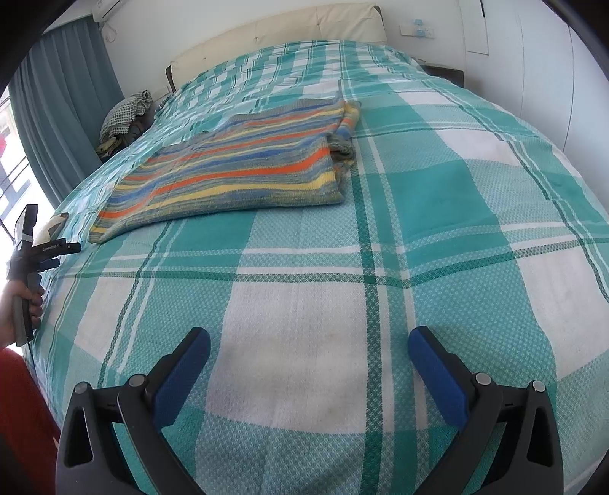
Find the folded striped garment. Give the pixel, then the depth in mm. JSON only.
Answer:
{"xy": [236, 168], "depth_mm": 222}

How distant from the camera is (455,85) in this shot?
33.7cm

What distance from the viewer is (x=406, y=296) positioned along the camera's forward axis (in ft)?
0.351

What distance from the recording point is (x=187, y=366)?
7.8 cm

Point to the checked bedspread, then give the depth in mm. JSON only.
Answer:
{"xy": [305, 324], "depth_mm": 109}

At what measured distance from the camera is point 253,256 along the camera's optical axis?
0.145 meters

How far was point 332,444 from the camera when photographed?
0.237 feet

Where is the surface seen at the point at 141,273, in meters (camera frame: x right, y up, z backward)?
(-0.138, -0.010, -0.160)

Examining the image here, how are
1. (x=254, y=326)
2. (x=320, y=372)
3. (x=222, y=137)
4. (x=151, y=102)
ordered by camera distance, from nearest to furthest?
(x=320, y=372)
(x=254, y=326)
(x=222, y=137)
(x=151, y=102)

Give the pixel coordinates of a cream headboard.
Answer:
(274,38)

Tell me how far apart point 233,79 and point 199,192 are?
1.366 meters

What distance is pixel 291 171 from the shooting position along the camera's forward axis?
197 mm

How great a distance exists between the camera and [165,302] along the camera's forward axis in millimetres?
136

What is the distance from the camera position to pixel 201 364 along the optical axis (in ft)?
0.299

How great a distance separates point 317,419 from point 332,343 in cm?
3.5

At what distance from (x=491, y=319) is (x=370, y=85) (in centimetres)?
48.2

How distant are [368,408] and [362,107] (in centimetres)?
35.6

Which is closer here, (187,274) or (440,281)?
(440,281)

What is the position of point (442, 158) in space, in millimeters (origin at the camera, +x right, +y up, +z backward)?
(122, 93, -170)

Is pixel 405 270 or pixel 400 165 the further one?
pixel 400 165
